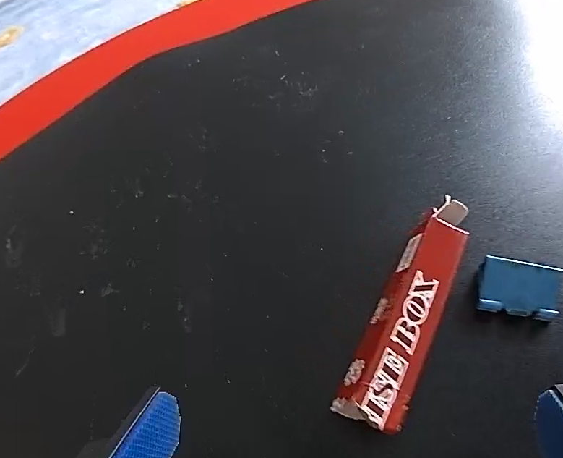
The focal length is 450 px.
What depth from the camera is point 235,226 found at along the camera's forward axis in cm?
18.8

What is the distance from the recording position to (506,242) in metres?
0.17

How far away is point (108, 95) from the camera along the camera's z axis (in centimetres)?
26.7

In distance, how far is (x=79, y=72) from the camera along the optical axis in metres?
0.30

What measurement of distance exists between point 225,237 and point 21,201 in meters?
0.13

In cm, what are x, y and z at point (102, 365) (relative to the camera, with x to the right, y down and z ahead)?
(-7.0, 5.0, 15.6)

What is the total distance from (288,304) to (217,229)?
0.05 meters

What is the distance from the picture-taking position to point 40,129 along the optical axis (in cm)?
25.9

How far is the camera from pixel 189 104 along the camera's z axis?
9.73 inches

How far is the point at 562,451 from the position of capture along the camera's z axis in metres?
0.08

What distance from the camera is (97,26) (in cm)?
49.5

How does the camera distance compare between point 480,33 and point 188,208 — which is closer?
point 188,208

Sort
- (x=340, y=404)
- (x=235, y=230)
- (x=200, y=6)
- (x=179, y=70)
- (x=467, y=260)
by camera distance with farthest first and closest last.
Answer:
(x=200, y=6) > (x=179, y=70) > (x=235, y=230) > (x=467, y=260) > (x=340, y=404)

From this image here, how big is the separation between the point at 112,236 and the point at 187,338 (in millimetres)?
66

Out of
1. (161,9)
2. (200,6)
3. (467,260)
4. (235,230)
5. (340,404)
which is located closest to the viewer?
(340,404)

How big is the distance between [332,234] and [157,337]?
0.264 ft

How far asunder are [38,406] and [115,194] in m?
0.11

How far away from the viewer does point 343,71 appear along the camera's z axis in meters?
0.25

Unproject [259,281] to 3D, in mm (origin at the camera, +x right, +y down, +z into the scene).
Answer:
(-9, 20, 171)

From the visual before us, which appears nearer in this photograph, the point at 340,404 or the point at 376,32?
the point at 340,404

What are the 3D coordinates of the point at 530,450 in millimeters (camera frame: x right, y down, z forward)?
(81, 73, 117)

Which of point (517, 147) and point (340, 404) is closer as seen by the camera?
point (340, 404)

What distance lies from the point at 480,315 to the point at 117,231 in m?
0.16
